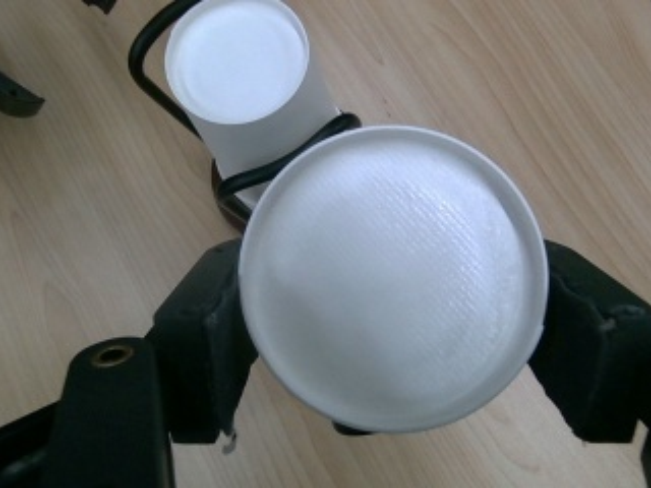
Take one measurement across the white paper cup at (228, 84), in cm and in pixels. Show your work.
True size ≈ 5.2 cm
Opposite edges: (184, 107), (308, 45)
Size in pixels = √((308 − 184)² + (107 − 45)²) = 139 px
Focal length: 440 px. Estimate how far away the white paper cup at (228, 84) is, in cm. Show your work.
Depth = focal length × true size ÷ size in pixels = 440 × 5.2 ÷ 139 = 16.5 cm
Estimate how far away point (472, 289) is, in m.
0.080
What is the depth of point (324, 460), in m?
0.277
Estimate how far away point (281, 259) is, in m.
0.083
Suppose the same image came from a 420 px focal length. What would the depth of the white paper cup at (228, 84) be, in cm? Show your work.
Depth = focal length × true size ÷ size in pixels = 420 × 5.2 ÷ 139 = 15.7 cm
